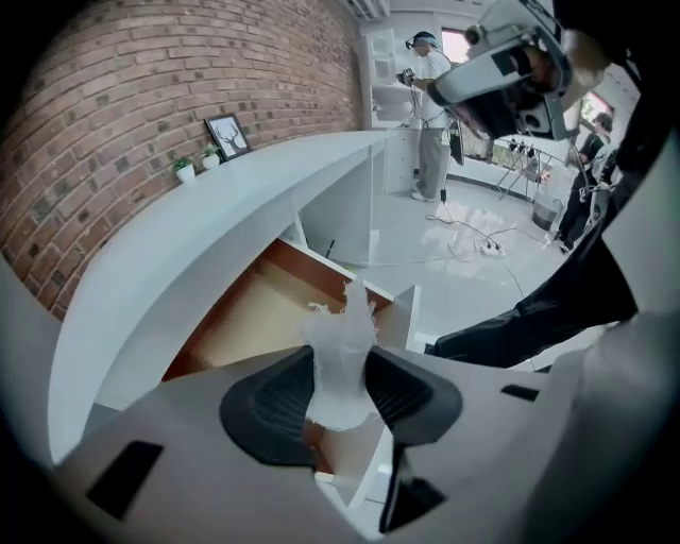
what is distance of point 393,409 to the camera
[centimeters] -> 7.6 centimetres
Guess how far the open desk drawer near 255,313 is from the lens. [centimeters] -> 28.7 centimetres
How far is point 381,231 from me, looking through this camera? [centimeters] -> 127.6 centimetres
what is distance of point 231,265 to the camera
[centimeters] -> 16.4 centimetres
